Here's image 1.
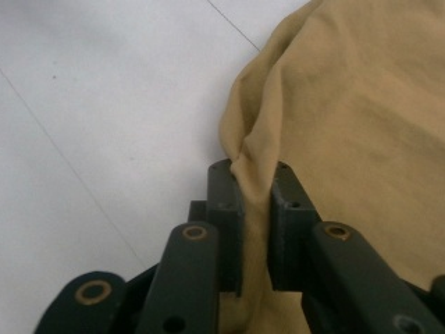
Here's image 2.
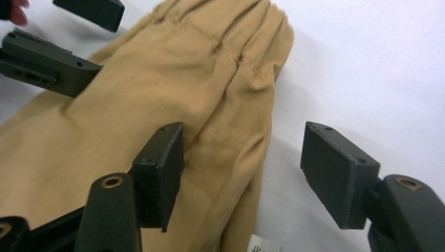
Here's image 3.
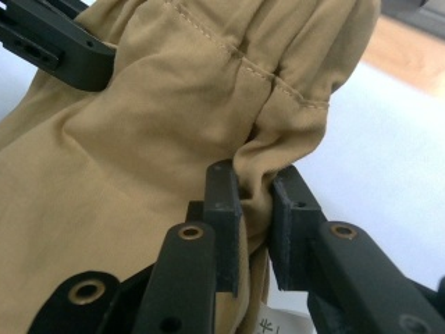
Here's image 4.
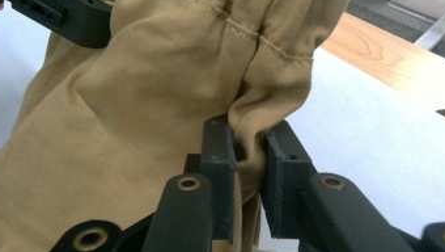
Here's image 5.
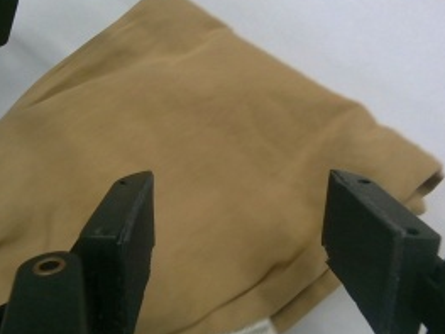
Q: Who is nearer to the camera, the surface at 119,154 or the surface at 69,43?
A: The surface at 119,154
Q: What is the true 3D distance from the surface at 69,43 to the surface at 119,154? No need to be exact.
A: 4 in
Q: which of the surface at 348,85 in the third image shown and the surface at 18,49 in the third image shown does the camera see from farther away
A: The surface at 348,85 in the third image shown
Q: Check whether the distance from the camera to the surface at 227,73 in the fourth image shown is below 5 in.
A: Yes
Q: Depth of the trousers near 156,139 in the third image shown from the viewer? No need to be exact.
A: 4 in
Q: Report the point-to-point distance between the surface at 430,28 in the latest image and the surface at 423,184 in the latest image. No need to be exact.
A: 4 in
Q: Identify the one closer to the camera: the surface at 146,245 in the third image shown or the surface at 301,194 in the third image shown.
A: The surface at 301,194 in the third image shown
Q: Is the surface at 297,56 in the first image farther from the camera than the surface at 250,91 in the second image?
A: No
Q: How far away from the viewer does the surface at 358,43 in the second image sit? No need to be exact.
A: 6 in
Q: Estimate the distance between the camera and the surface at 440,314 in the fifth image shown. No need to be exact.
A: 3 in
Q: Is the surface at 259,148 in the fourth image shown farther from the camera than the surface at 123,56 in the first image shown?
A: No
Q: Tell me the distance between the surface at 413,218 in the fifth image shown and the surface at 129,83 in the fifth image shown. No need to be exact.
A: 6 in
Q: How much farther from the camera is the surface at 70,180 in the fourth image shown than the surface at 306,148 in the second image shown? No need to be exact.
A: 1 in
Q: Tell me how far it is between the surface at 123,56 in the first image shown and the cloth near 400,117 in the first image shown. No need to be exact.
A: 5 in
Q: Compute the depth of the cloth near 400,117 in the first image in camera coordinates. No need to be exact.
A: 4 in
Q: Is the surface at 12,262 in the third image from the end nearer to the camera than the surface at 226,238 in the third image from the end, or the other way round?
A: The surface at 226,238 in the third image from the end
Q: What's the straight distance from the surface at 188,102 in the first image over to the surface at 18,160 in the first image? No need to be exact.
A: 3 in
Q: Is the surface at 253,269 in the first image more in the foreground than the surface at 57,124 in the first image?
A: Yes
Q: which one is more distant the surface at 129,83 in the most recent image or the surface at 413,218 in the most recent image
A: The surface at 129,83 in the most recent image
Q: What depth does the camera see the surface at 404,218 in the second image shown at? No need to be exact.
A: 2 in
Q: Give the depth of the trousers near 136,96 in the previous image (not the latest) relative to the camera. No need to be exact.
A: 4 in
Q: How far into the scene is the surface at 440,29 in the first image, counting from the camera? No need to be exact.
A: 5 in
